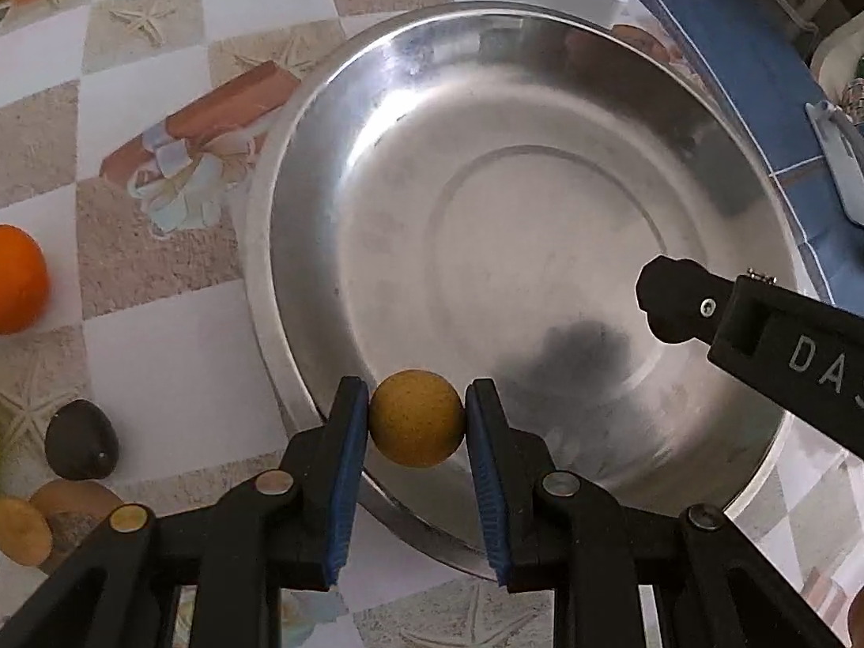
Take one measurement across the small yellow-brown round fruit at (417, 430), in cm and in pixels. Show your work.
Actual size: about 2.5 cm
Opposite edges: (417, 369), (417, 468)
Apparent size = 468 - 369 = 99 px
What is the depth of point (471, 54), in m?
0.202
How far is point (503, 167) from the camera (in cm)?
20.3
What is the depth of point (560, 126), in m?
0.216
